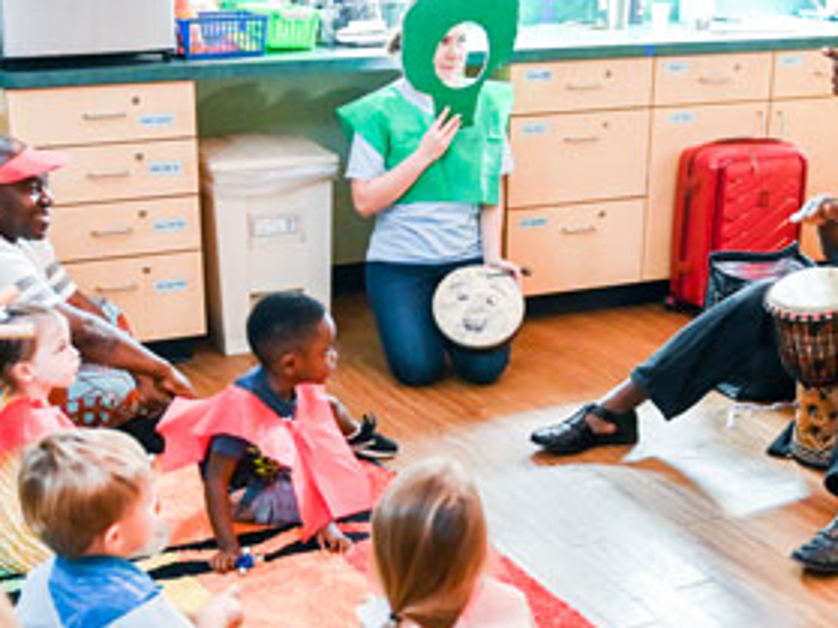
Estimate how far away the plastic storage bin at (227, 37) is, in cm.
433.6
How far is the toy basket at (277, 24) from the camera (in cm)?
444.1
